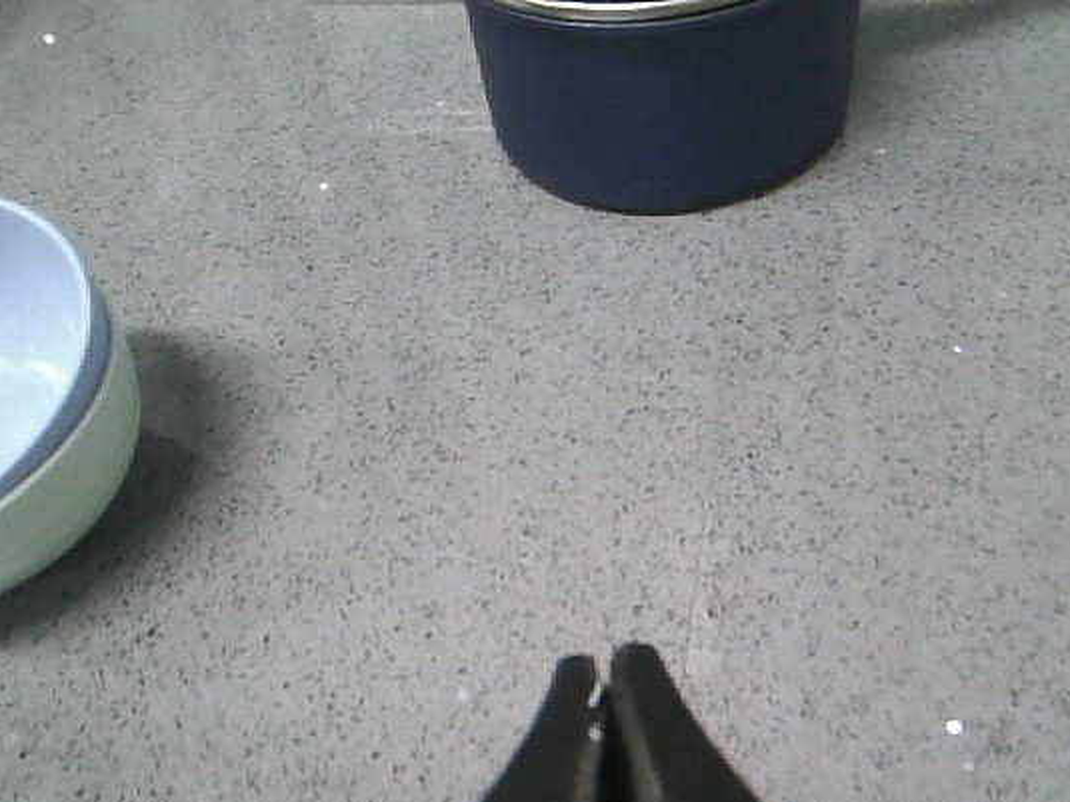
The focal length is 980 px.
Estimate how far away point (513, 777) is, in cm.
8.5
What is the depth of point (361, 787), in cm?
26.9
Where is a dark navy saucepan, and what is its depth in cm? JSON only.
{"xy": [631, 105], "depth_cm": 36.2}
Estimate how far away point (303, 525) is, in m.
0.326
